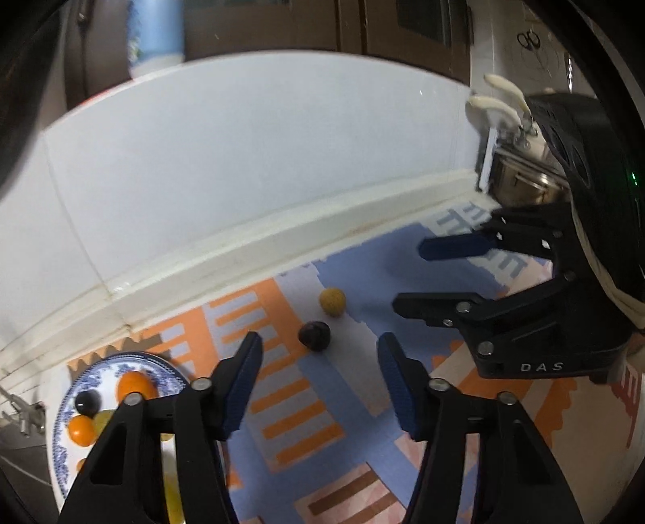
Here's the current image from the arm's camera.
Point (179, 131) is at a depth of 6.9 inches.
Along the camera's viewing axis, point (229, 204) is 9.8 inches out.
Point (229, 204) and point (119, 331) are 8.1 inches apart.
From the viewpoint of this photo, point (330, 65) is 8.0 inches away.
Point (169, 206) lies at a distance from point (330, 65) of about 9.1 inches.
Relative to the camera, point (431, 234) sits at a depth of 13.5 inches.
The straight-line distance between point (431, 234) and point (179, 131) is 13.8 inches.
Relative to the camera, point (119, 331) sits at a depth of 8.6 inches.
